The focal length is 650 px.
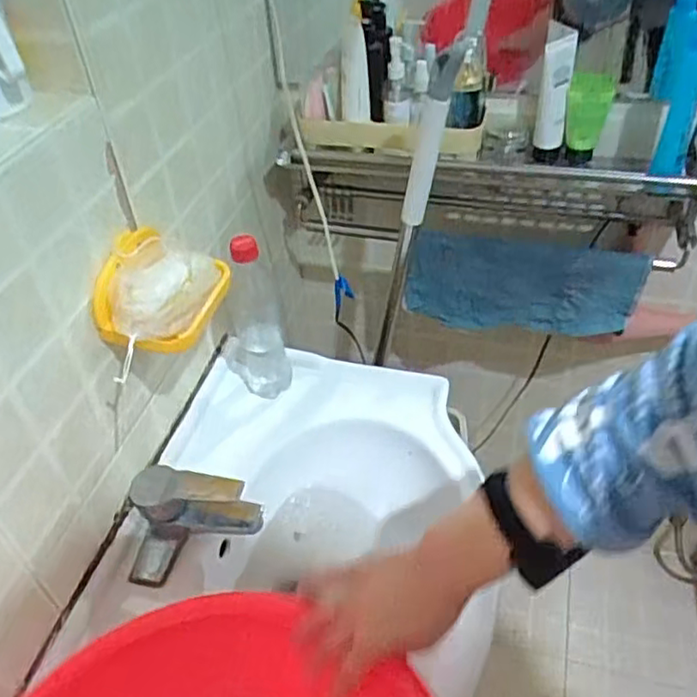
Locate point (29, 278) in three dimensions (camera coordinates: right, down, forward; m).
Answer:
(-0.263, -0.058, 0.538)

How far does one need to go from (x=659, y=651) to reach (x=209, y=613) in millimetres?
1044

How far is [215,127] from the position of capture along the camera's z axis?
31.48 inches

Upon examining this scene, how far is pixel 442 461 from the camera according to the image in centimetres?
78.8

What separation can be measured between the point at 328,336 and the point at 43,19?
84.4 centimetres

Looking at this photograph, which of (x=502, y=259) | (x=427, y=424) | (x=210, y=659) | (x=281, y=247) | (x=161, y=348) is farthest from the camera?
(x=281, y=247)

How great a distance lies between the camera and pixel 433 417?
0.821 meters

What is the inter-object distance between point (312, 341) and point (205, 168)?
575 mm

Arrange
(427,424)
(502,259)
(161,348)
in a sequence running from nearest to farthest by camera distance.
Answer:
(161,348) → (427,424) → (502,259)

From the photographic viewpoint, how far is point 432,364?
1.256 m

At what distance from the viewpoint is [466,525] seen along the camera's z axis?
47.5 cm

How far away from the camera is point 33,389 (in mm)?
561

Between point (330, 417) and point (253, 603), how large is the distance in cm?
31.1

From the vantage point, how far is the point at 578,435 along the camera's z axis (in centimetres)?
44.0

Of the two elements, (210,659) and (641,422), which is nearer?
(641,422)

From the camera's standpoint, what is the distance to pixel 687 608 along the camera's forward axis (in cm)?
127.5

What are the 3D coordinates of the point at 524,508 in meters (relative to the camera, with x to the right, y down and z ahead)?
(0.123, 0.112, 0.455)

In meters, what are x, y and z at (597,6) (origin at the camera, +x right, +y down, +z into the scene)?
(0.438, -0.600, 1.145)

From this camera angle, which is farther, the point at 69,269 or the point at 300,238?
the point at 300,238

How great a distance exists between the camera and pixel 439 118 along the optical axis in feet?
2.511

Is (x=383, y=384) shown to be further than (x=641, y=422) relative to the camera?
Yes

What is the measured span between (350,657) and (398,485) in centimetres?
32.1

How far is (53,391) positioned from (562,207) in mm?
725
